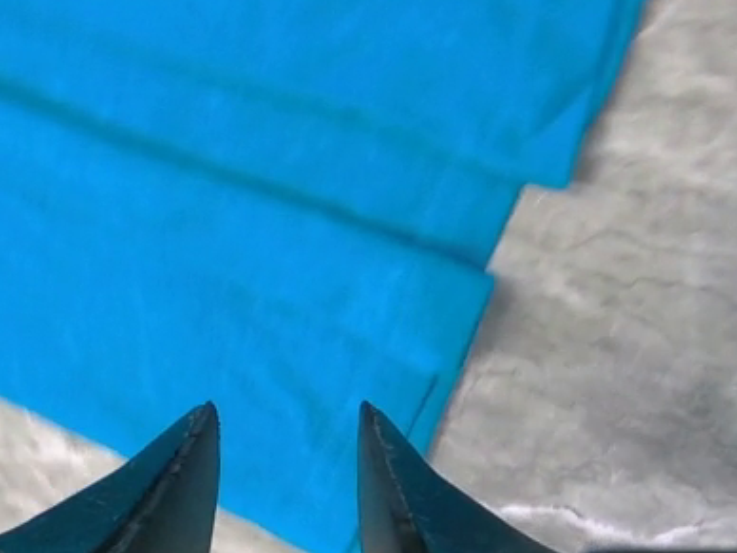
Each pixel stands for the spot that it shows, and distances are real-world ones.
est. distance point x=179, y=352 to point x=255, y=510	5.6 centimeters
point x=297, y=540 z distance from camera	23.2 centimeters
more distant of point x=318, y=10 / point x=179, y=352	point x=179, y=352
